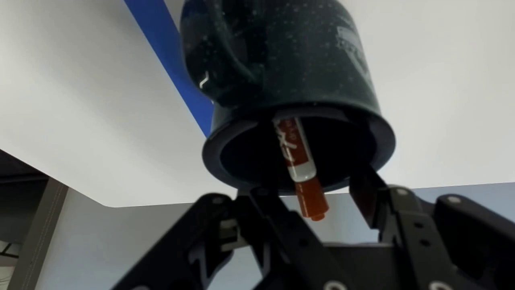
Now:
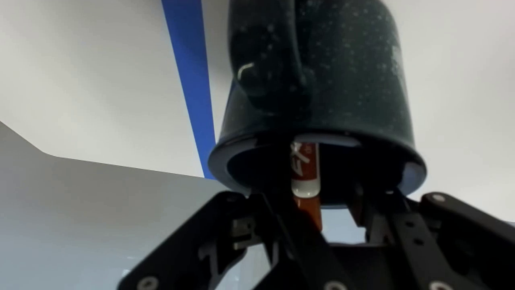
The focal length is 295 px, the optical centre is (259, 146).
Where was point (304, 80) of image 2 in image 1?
[248, 72]
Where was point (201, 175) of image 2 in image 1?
hidden
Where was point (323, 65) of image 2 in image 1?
[271, 58]
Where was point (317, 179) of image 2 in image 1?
[309, 161]
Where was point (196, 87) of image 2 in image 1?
[202, 113]
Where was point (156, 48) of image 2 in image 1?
[159, 88]
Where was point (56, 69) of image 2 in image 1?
[91, 129]
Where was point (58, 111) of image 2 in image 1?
[102, 165]
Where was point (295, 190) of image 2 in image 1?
[293, 176]
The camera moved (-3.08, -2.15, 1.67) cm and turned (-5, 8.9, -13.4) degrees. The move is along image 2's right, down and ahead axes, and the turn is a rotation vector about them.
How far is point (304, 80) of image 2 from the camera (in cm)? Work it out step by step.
In image 1: (248, 72)
Lens distortion: small
Without the rotation = (248, 72) rotated by (5, -8.9, 13.4) degrees = (222, 37)
Shift in x = 222 - 304 = -82 px
Pixels from centre = 222 - 259 = -37 px
Depth = (focal length · move right - pixels from centre · move ahead) / shift = (295 · (-3.08) - (-37) · 1.67) / (-82) = (-908.6 - (-61.79)) / (-82) = -846.81 / (-82) = 10.3 cm
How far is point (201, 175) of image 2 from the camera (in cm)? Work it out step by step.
In image 1: hidden, so can't triangulate
Estimated depth ≈ 42.9 cm
